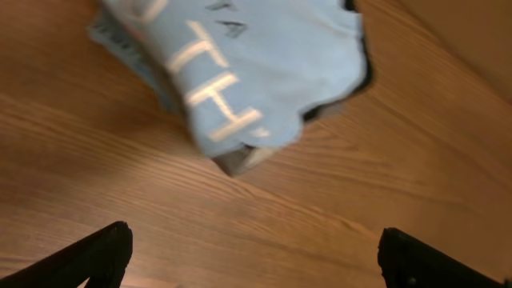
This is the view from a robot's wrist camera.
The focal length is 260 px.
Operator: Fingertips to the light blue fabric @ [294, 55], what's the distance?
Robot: 14 cm.
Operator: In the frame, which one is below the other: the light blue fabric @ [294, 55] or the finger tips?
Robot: The finger tips.
